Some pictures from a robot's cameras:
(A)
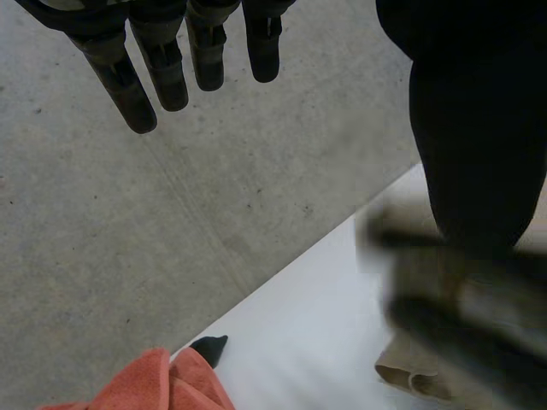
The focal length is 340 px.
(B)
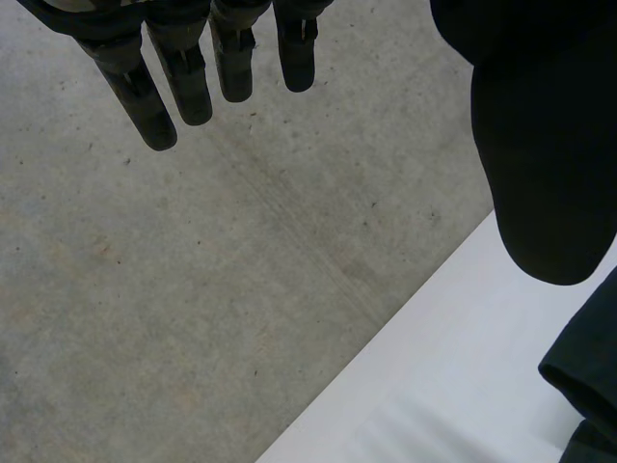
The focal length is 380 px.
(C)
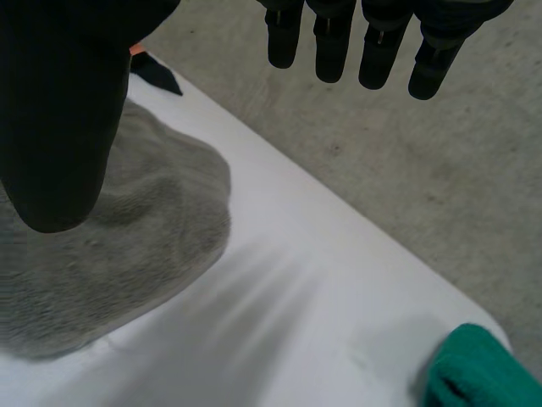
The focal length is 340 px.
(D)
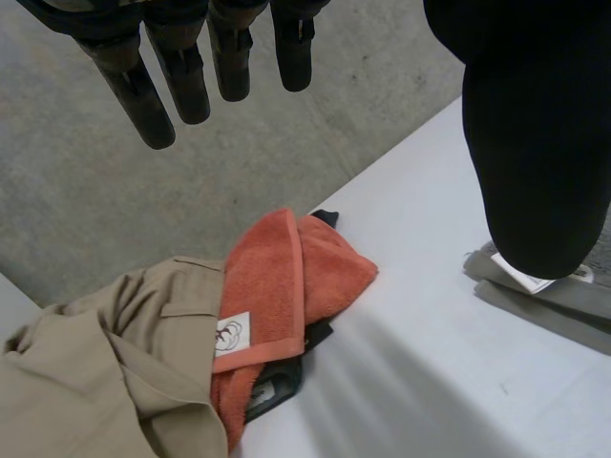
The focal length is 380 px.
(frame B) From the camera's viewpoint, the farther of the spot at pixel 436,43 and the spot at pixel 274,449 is the spot at pixel 436,43.
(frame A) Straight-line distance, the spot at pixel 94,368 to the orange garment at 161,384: 31.3 centimeters.
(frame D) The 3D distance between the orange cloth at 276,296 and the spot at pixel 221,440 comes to 12.5 centimeters.
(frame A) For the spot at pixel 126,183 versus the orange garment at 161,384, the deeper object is the spot at pixel 126,183.
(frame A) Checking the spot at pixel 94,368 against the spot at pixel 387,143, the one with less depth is the spot at pixel 94,368.
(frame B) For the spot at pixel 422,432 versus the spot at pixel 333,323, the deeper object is the spot at pixel 333,323.
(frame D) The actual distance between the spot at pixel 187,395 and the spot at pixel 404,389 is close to 15.7 centimeters.
